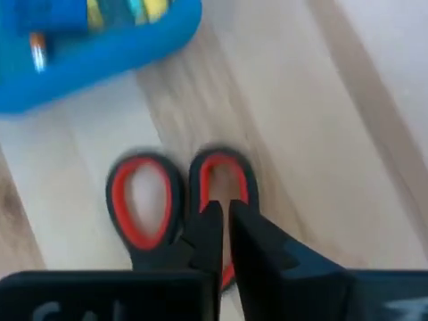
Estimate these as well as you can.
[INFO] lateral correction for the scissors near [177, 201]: 1.9 centimeters left.
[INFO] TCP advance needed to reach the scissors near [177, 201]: 2.5 centimeters.
